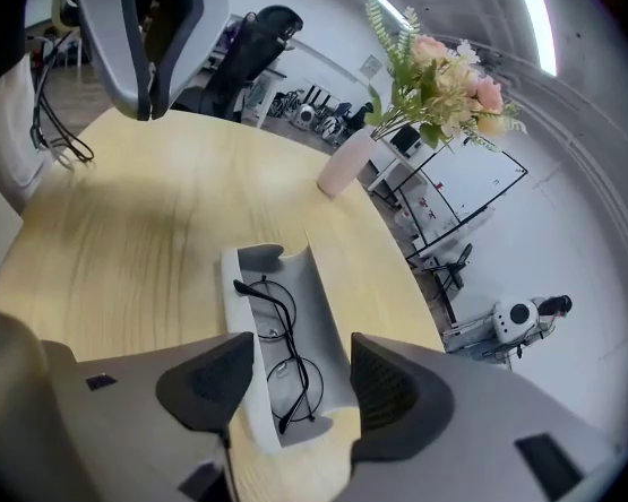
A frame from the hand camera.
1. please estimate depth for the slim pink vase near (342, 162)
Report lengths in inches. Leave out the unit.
11.3
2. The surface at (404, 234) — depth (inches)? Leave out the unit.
106.6
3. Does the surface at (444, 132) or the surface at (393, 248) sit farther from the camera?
surface at (393, 248)
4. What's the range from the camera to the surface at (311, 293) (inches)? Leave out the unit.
7.3
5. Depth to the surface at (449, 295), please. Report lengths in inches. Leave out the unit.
90.4
